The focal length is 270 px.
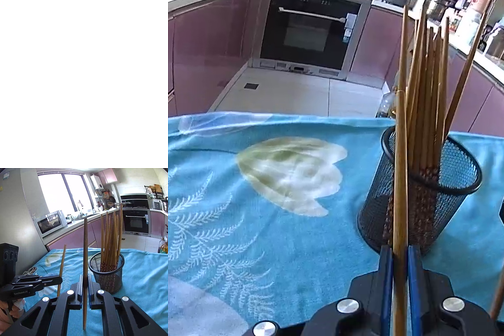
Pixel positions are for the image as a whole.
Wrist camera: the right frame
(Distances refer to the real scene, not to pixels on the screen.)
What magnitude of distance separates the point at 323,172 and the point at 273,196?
68mm

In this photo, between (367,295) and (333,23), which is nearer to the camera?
(367,295)

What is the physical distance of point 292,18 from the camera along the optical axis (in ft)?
6.65

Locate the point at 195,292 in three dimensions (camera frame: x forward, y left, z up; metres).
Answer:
(0.176, 0.116, -0.092)

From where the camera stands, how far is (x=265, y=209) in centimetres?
25.5

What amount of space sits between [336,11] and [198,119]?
2067mm

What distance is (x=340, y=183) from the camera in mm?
303

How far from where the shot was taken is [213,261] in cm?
20.1

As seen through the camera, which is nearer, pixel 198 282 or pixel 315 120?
pixel 198 282

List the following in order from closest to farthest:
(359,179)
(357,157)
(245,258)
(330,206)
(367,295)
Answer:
1. (367,295)
2. (245,258)
3. (330,206)
4. (359,179)
5. (357,157)

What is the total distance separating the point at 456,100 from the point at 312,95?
1949mm

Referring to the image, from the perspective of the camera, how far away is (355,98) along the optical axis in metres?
2.18

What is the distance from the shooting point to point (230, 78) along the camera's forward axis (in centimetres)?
185.5

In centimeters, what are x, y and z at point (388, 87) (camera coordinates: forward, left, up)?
(228.7, -43.9, 71.3)

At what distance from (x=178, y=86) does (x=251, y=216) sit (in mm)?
1064

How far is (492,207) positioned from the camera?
1.053ft

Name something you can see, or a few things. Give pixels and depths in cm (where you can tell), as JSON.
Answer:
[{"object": "light wooden chopstick", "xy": [400, 180], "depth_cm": 13.2}, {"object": "black mesh cup", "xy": [421, 203]}, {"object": "blue cloth", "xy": [174, 216], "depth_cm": 22.1}]

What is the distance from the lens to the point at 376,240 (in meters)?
0.24
